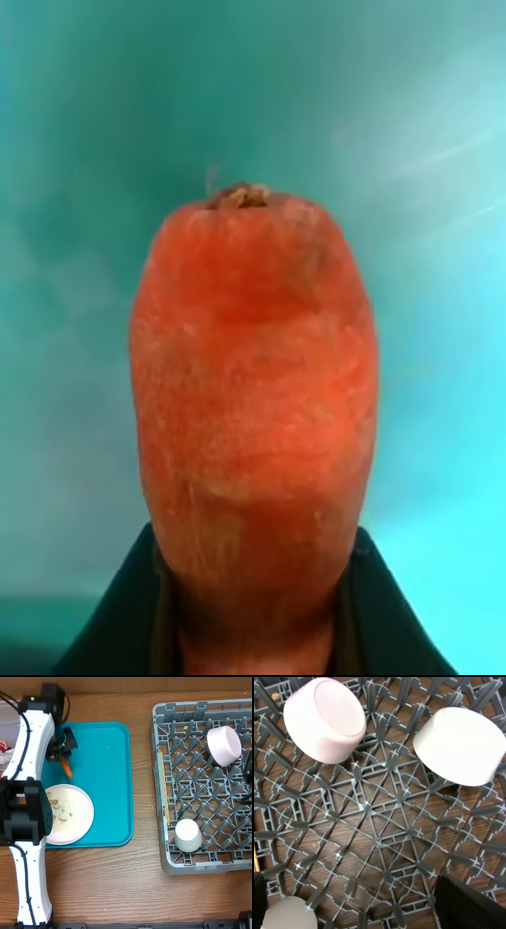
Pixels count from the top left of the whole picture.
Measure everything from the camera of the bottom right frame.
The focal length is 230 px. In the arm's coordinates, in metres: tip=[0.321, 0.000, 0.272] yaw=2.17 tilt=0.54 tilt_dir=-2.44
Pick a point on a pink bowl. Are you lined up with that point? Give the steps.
Pink bowl: at (324, 719)
Going straight down, the gripper lands at: (361, 842)
Offset right in the picture: about -0.043 m
Offset up in the picture: about 0.154 m
Picture right, in the arm's axes = (cos(yaw), sin(yaw)) = (cos(2.17), sin(2.17)) = (-0.564, 0.826)
Picture up, in the arm's axes = (-sin(yaw), cos(yaw)) = (-0.826, -0.564)
Move = offset right * picture right + offset up * picture up = -0.043 * (-0.564, 0.826) + 0.154 * (-0.826, -0.564) = (-0.103, -0.122) m
Target = tip + move = (0.321, 0.000) + (-0.103, -0.122) = (0.218, -0.122) m
Length of the move = sqrt((-0.103)^2 + (-0.122)^2) = 0.160 m
Lined up (within 0.02 m)? 0.160 >= 0.02, so no
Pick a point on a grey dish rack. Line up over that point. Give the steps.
Grey dish rack: at (360, 817)
Going straight down, the gripper lands at: (361, 842)
Offset right in the picture: about -0.003 m
Offset up in the picture: about 0.041 m
Picture right, in the arm's axes = (cos(yaw), sin(yaw)) = (cos(2.17), sin(2.17)) = (-0.564, 0.826)
Picture up, in the arm's axes = (-sin(yaw), cos(yaw)) = (-0.826, -0.564)
Move = offset right * picture right + offset up * picture up = -0.003 * (-0.564, 0.826) + 0.041 * (-0.826, -0.564) = (-0.032, -0.026) m
Target = tip + move = (0.321, 0.000) + (-0.032, -0.026) = (0.289, -0.026) m
Length of the move = sqrt((-0.032)^2 + (-0.026)^2) = 0.041 m
Lined up before the move (within 0.02 m)? 0.041 >= 0.02, so no
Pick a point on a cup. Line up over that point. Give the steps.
Cup: at (289, 914)
Going straight down, the gripper lands at: (361, 842)
Offset right in the picture: about -0.090 m
Offset up in the picture: about -0.087 m
Picture right, in the arm's axes = (cos(yaw), sin(yaw)) = (cos(2.17), sin(2.17)) = (-0.564, 0.826)
Picture up, in the arm's axes = (-sin(yaw), cos(yaw)) = (-0.826, -0.564)
Move = offset right * picture right + offset up * picture up = -0.090 * (-0.564, 0.826) + (-0.087) * (-0.826, -0.564) = (0.123, -0.025) m
Target = tip + move = (0.321, 0.000) + (0.123, -0.025) = (0.444, -0.025) m
Length of the move = sqrt(0.123^2 + (-0.025)^2) = 0.126 m
Lined up before the move (within 0.02 m)? 0.126 >= 0.02, so no
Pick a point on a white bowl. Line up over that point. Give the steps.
White bowl: at (461, 746)
Going straight down, the gripper lands at: (361, 842)
Offset right in the picture: about 0.120 m
Offset up in the picture: about 0.121 m
Picture right, in the arm's axes = (cos(yaw), sin(yaw)) = (cos(2.17), sin(2.17)) = (-0.564, 0.826)
Picture up, in the arm's axes = (-sin(yaw), cos(yaw)) = (-0.826, -0.564)
Move = offset right * picture right + offset up * picture up = 0.120 * (-0.564, 0.826) + 0.121 * (-0.826, -0.564) = (-0.168, 0.031) m
Target = tip + move = (0.321, 0.000) + (-0.168, 0.031) = (0.153, 0.031) m
Length of the move = sqrt((-0.168)^2 + 0.031^2) = 0.171 m
Lined up before the move (within 0.02 m)? 0.171 >= 0.02, so no
